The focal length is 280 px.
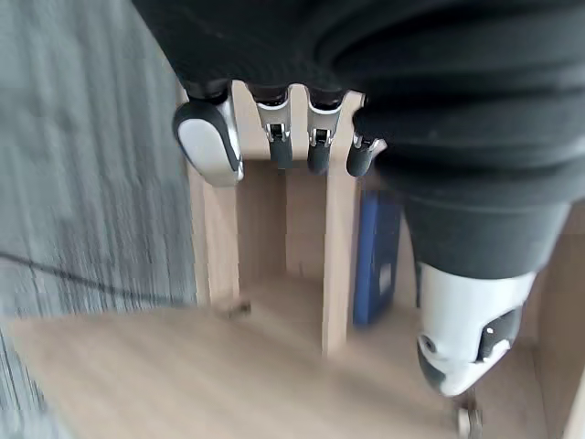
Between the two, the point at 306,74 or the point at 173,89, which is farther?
the point at 173,89

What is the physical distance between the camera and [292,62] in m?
0.064

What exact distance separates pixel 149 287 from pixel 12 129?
1.368 ft

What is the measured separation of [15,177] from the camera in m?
0.495

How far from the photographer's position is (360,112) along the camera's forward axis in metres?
0.065

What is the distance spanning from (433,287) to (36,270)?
71.2 cm

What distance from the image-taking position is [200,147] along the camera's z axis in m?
0.103

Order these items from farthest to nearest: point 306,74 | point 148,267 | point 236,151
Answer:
point 148,267, point 236,151, point 306,74

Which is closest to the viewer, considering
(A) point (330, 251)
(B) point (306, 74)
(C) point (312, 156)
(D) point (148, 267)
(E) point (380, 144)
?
(B) point (306, 74)

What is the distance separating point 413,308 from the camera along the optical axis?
0.776 meters

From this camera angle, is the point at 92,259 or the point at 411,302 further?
the point at 411,302

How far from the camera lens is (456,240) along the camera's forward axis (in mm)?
60

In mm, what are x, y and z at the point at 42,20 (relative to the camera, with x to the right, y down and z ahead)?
(-446, -376, 485)

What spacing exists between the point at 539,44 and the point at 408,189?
0.097ft

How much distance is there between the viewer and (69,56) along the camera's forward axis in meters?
0.527

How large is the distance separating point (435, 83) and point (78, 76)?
0.723m

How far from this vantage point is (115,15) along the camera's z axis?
57.4cm

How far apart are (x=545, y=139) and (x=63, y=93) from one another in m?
0.728

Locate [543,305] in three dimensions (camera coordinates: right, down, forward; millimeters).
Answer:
(489, 139, 570)

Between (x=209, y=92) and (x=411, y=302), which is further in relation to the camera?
(x=411, y=302)

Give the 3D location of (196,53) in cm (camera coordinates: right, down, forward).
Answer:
(-2.4, -4.3, 6.8)

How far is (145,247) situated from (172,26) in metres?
0.743

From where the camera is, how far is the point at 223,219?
0.800 metres
